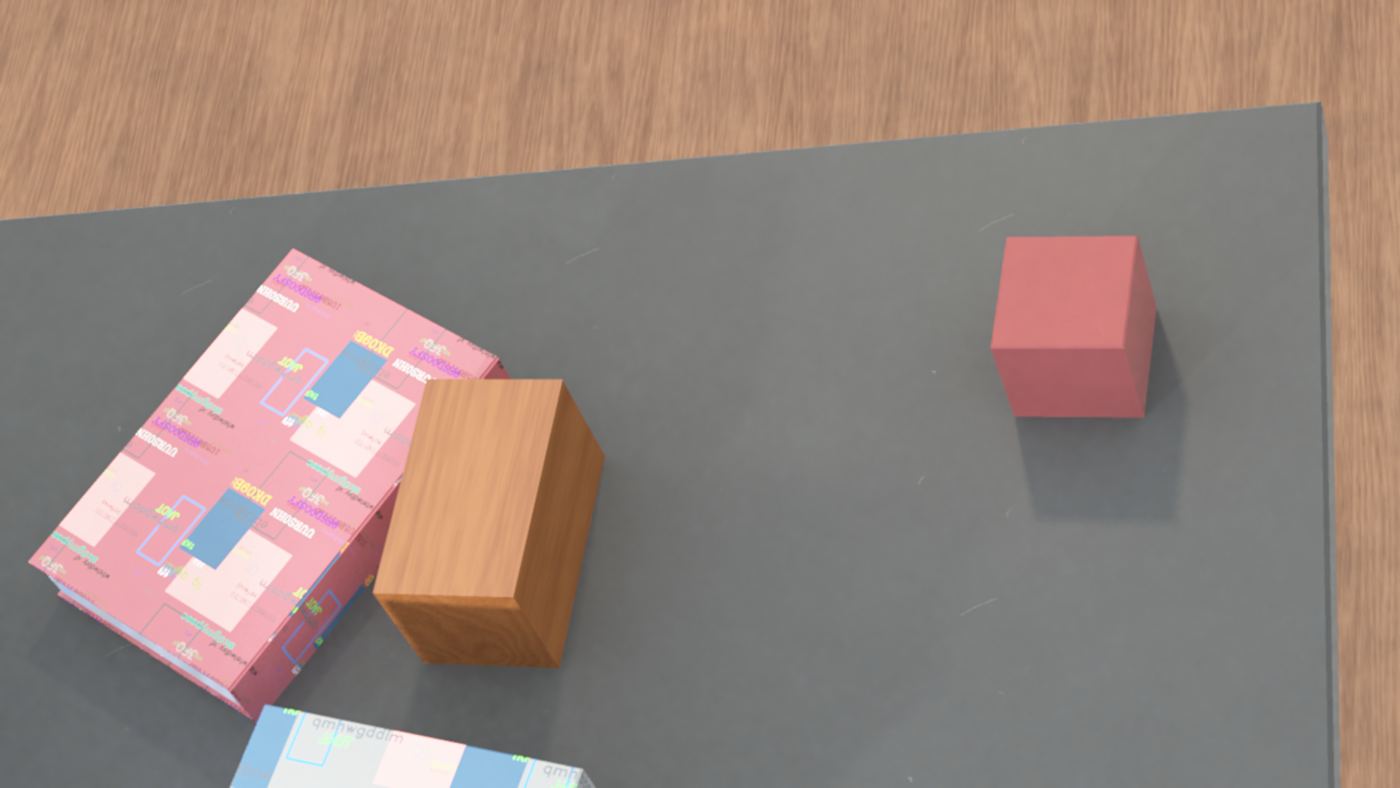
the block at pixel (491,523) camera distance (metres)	1.22
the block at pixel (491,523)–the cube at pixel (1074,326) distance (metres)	0.24
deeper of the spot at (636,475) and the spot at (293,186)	spot at (293,186)
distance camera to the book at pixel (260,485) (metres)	1.30
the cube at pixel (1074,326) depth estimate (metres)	1.21
